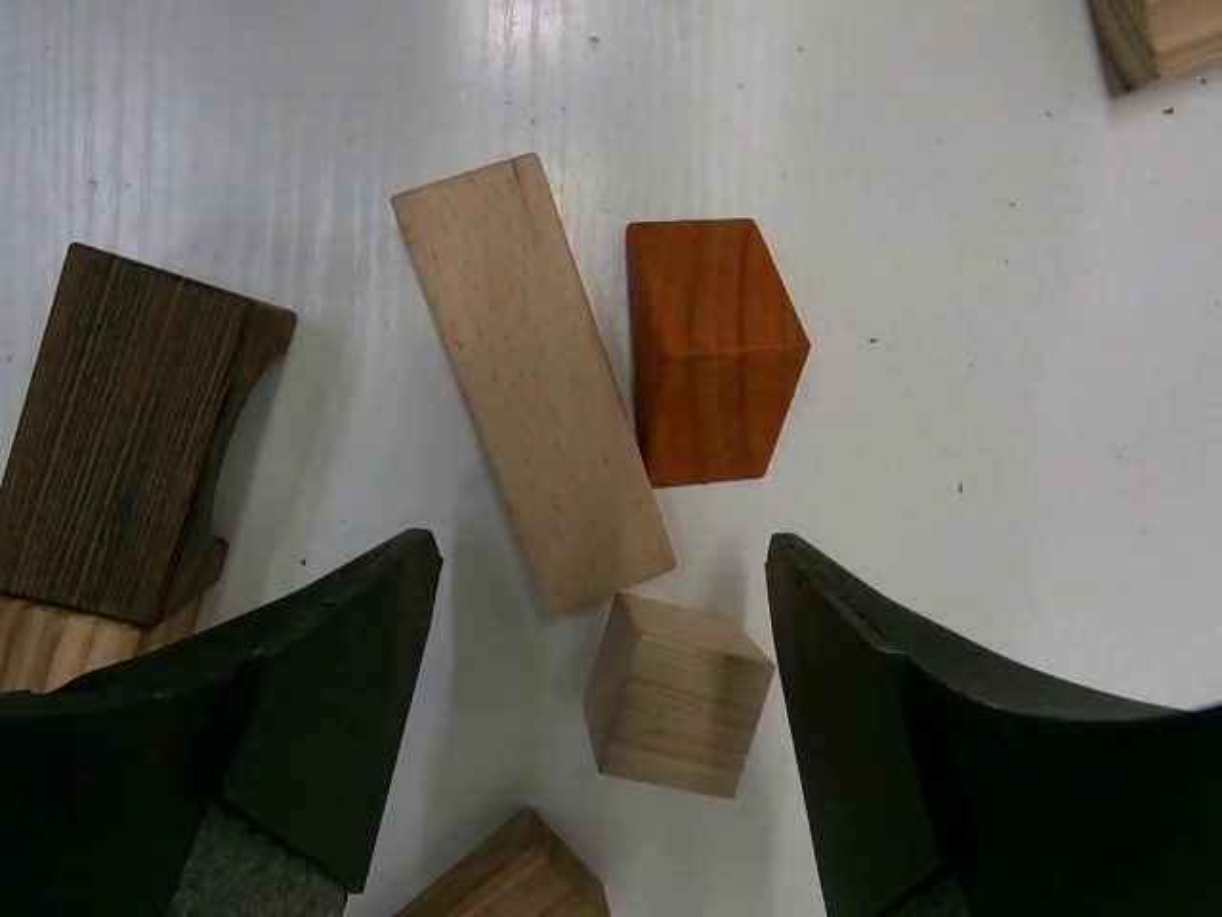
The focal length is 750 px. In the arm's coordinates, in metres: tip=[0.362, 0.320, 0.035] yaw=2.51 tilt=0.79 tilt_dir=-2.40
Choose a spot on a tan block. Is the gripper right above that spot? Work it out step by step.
Tan block: pixel (680, 682)
Where the gripper would land: (594, 543)
Offset right in the picture ≈ 0.015 m
Offset up in the picture ≈ -0.025 m
Picture right, in the arm's axes = (cos(yaw), sin(yaw)) = (cos(2.51), sin(2.51)) = (-0.807, 0.590)
Picture up, in the arm's axes = (-sin(yaw), cos(yaw)) = (-0.590, -0.807)
Move = offset right × picture right + offset up × picture up = 0.015 × (-0.807, 0.590) + (-0.025) × (-0.590, -0.807) = (0.003, 0.029) m
Target = tip + move = (0.362, 0.320) + (0.003, 0.029) = (0.365, 0.349) m
Length of the move = √(0.003² + 0.029²) = 0.029 m
Lined up (within 0.02 m)? 0.029 ≥ 0.02, so no
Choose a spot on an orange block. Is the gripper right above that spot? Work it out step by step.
Orange block: pixel (718, 339)
Where the gripper would land: (594, 543)
Offset right in the picture ≈ 0.021 m
Offset up in the picture ≈ 0.040 m
Picture right, in the arm's axes = (cos(yaw), sin(yaw)) = (cos(2.51), sin(2.51)) = (-0.807, 0.590)
Picture up, in the arm's axes = (-sin(yaw), cos(yaw)) = (-0.590, -0.807)
Move = offset right × picture right + offset up × picture up = 0.021 × (-0.807, 0.590) + 0.040 × (-0.590, -0.807) = (-0.041, -0.020) m
Target = tip + move = (0.362, 0.320) + (-0.041, -0.020) = (0.321, 0.300) m
Length of the move = √((-0.041)² + (-0.020)²) = 0.046 m
Lined up (within 0.02 m)? 0.046 ≥ 0.02, so no
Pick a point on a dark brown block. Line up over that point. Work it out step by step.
Dark brown block: pixel (155, 354)
Where the gripper would land: (594, 543)
Offset right in the picture ≈ -0.077 m
Offset up in the picture ≈ 0.037 m
Picture right, in the arm's axes = (cos(yaw), sin(yaw)) = (cos(2.51), sin(2.51)) = (-0.807, 0.590)
Picture up, in the arm's axes = (-sin(yaw), cos(yaw)) = (-0.590, -0.807)
Move = offset right × picture right + offset up × picture up = -0.077 × (-0.807, 0.590) + 0.037 × (-0.590, -0.807) = (0.040, -0.075) m
Target = tip + move = (0.362, 0.320) + (0.040, -0.075) = (0.402, 0.245) m
Length of the move = √(0.040² + (-0.075)²) = 0.085 m
Already lined up (within 0.02 m)? 0.085 ≥ 0.02, so no
